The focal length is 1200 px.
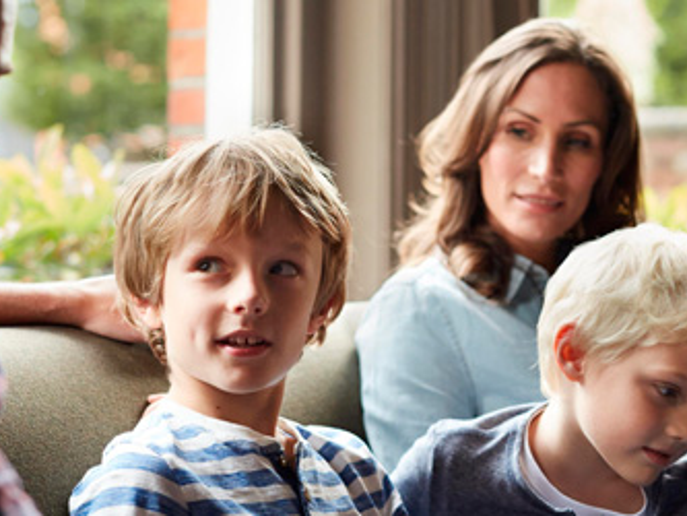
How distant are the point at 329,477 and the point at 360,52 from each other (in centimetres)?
142

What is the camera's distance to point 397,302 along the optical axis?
1824 mm

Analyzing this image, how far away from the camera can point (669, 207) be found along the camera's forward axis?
294 cm

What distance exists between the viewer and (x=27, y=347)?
1384mm

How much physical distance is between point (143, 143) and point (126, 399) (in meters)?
1.78

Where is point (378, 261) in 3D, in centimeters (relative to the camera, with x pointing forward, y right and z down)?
(252, 7, 1)

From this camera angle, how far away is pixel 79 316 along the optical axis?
4.97 feet

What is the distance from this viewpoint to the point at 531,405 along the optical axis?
159cm

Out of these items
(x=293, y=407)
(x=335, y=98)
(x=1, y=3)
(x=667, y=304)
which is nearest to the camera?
(x=1, y=3)

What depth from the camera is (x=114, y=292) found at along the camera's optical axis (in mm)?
1520

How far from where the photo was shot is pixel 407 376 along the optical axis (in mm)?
1738

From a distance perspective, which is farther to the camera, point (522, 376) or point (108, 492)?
point (522, 376)

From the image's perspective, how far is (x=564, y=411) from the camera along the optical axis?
145 centimetres

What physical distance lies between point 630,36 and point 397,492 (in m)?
2.06

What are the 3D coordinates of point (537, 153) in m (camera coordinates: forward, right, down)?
(1.88, 0.31, -0.16)

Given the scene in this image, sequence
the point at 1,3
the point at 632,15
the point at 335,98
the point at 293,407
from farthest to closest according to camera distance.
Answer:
the point at 632,15
the point at 335,98
the point at 293,407
the point at 1,3

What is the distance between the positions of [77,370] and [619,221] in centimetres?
103

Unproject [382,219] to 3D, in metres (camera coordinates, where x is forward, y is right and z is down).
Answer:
(2.53, 0.08, -0.08)

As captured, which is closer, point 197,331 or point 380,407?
point 197,331

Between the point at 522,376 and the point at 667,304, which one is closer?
the point at 667,304

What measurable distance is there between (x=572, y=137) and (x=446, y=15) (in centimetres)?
72

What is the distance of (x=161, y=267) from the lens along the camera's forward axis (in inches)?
49.9

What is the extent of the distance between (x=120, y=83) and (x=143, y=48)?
0.42 meters
